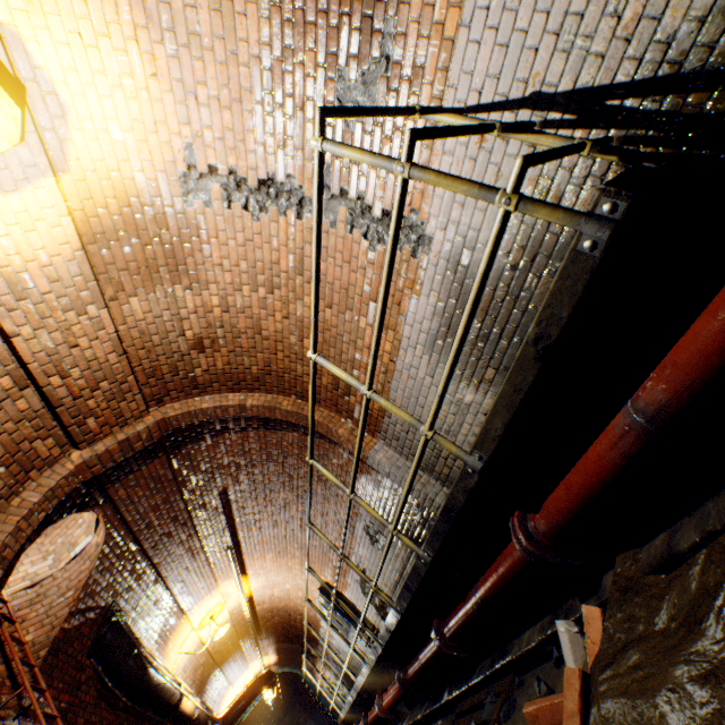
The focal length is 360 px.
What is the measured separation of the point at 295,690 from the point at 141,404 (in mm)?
23957

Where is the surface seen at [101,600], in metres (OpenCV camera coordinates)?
(-4.02, 3.67, 5.59)

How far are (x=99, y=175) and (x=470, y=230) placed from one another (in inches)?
129

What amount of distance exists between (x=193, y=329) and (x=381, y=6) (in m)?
3.64

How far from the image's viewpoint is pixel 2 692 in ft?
12.6

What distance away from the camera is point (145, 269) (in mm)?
3865

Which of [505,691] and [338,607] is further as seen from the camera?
[338,607]

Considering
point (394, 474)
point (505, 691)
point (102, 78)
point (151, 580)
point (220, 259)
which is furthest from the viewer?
point (151, 580)

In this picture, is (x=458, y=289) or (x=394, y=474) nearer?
(x=458, y=289)

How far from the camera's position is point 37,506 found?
154 inches

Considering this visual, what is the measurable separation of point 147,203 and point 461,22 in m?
3.03

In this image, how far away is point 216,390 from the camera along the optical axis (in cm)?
526

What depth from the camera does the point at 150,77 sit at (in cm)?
296

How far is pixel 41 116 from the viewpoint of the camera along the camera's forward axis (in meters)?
2.81

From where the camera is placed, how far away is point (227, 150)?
337 centimetres

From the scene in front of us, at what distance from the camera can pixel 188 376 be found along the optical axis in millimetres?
4938

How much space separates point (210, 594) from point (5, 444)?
22.9 feet

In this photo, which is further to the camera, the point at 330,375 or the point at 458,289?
the point at 330,375

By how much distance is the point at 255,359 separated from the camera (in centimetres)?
500

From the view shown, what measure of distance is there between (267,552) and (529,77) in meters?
9.92

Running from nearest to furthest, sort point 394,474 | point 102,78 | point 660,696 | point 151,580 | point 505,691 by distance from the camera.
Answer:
point 660,696 → point 505,691 → point 102,78 → point 394,474 → point 151,580

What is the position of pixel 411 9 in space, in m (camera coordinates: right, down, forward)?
(0.33, -2.36, 2.42)

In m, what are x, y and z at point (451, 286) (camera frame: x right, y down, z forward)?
(0.79, -0.68, 3.20)
